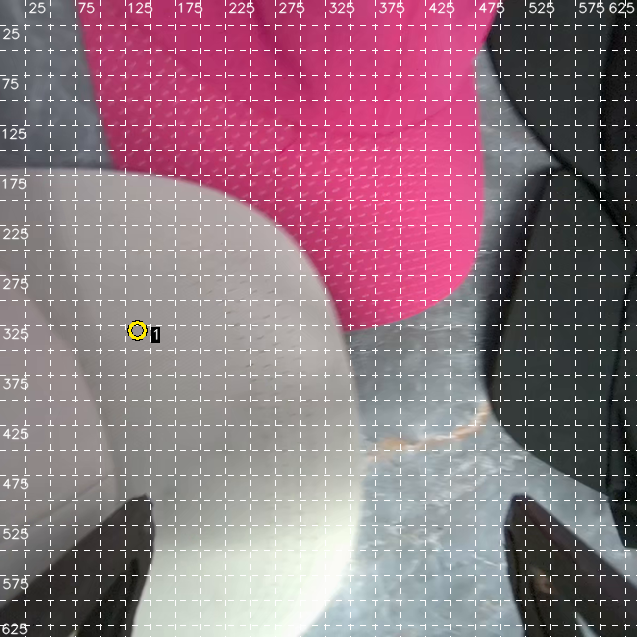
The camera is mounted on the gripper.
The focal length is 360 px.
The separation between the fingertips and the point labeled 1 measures 73 millimeters.
